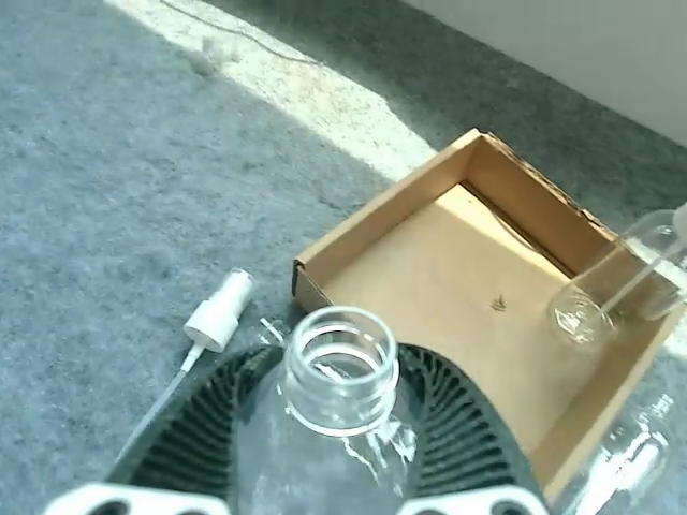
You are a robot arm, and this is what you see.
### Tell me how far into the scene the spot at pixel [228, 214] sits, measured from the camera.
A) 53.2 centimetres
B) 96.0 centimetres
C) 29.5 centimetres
C

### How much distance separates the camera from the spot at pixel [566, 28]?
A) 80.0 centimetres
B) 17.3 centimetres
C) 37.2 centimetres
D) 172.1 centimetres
C

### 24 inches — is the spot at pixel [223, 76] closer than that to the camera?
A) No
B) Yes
B

